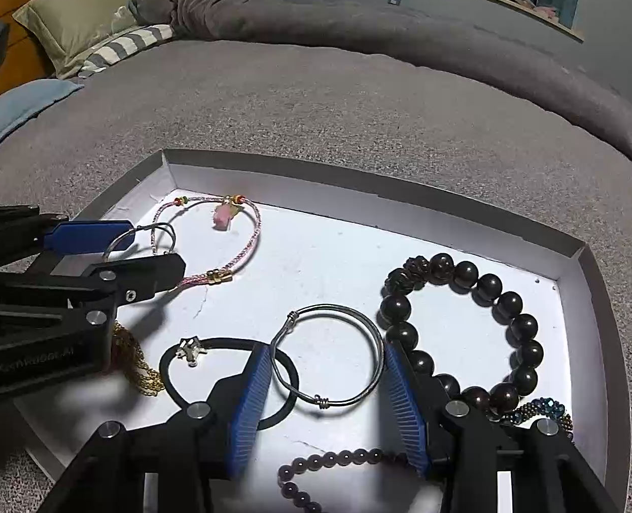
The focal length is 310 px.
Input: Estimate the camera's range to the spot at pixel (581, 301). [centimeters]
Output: I'd estimate 12.5 centimeters.
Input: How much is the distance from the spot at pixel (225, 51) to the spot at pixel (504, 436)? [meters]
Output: About 0.748 meters apart.
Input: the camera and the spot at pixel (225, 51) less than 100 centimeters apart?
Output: yes
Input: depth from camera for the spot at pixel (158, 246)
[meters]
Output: About 0.173 meters.
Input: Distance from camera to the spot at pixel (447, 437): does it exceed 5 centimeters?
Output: yes
